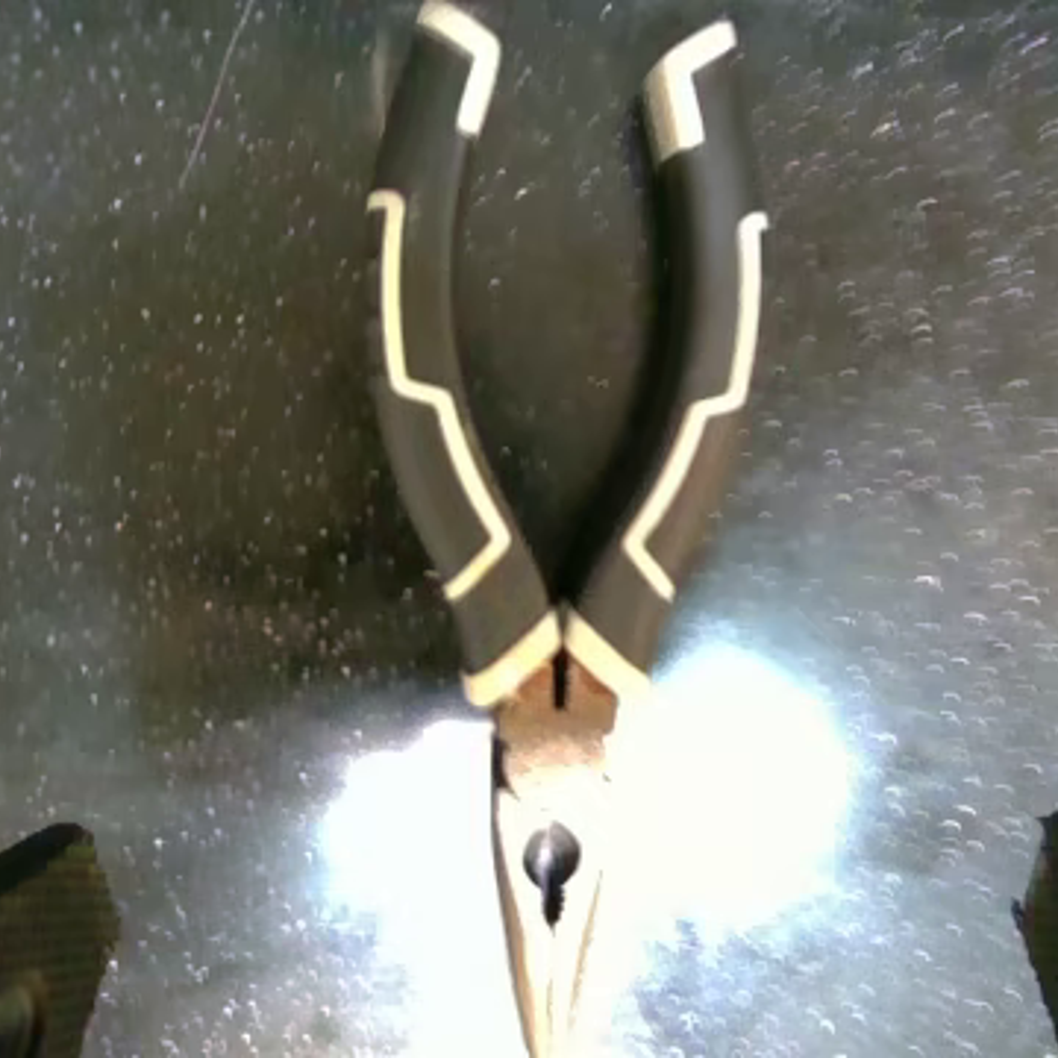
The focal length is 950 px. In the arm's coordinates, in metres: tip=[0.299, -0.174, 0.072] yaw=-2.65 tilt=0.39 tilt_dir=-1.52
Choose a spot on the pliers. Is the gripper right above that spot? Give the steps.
Pliers: pixel (553, 656)
Spot straight below the gripper: (502, 749)
Gap right in the image ≈ 0.007 m
Gap up in the image ≈ 0.013 m
Image right, in the arm's axes = (cos(yaw), sin(yaw)) = (cos(-2.65), sin(-2.65)) = (-0.882, -0.472)
Image up, in the arm's axes = (-sin(yaw), cos(yaw)) = (0.472, -0.882)
Move = gap right × image right + gap up × image up = 0.007 × (-0.882, -0.472) + 0.013 × (0.472, -0.882) = (0.000, -0.015) m
Target = tip + move = (0.299, -0.174) + (0.000, -0.015) = (0.299, -0.189) m
Distance to move = √(0.000² + (-0.015)²) = 0.015 m
Lined up (within 0.02 m)? 0.015 < 0.02, so yes
